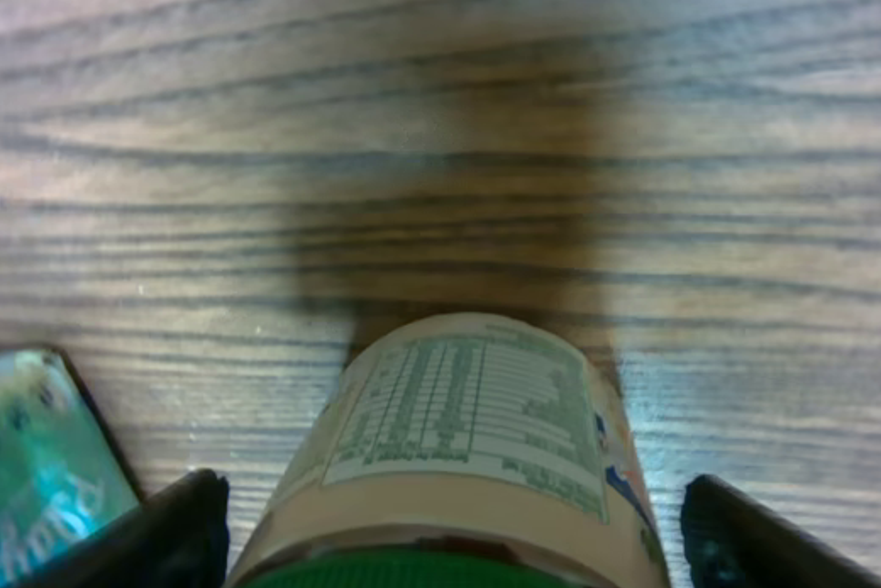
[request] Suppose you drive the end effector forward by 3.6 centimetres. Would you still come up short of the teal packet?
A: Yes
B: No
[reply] B
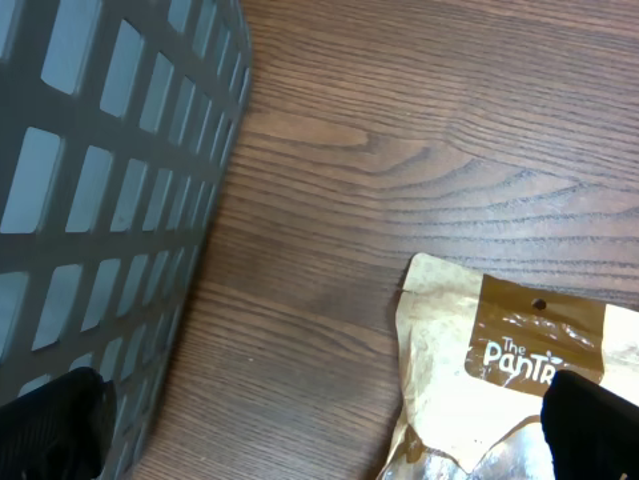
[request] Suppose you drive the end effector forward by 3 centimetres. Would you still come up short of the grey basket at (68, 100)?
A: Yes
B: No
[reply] A
